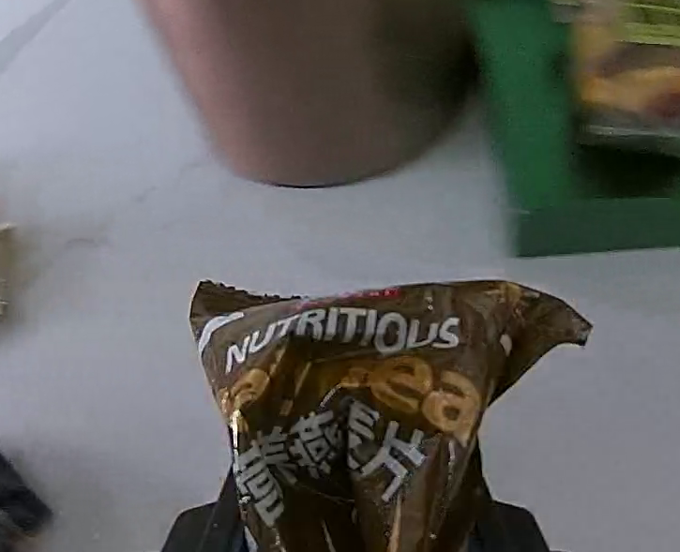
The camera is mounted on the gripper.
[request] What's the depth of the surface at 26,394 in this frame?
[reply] 239 millimetres
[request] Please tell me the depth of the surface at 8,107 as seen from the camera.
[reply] 358 millimetres
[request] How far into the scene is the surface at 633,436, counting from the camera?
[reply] 177 millimetres
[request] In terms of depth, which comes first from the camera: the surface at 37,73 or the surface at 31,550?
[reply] The surface at 31,550
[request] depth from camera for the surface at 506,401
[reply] 194 millimetres
